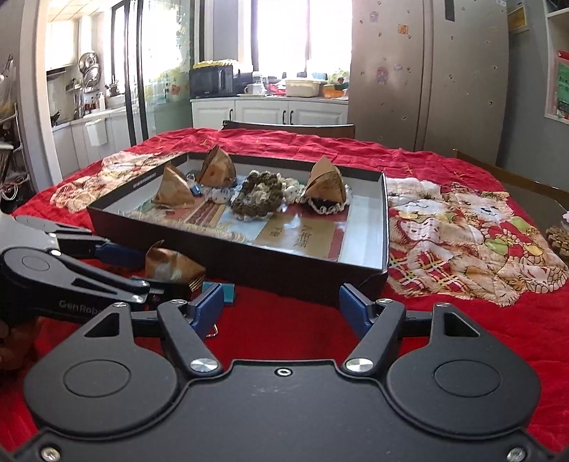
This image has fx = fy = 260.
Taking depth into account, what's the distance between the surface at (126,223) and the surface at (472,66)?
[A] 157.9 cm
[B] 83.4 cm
A
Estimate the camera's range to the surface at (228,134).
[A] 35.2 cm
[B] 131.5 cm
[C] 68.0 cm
C
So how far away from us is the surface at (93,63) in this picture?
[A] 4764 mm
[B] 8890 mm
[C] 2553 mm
C
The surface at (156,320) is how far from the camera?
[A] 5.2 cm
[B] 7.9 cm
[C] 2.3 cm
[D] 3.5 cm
B
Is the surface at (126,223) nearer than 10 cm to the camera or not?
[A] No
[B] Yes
A
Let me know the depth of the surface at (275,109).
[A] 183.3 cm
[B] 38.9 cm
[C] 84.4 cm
A
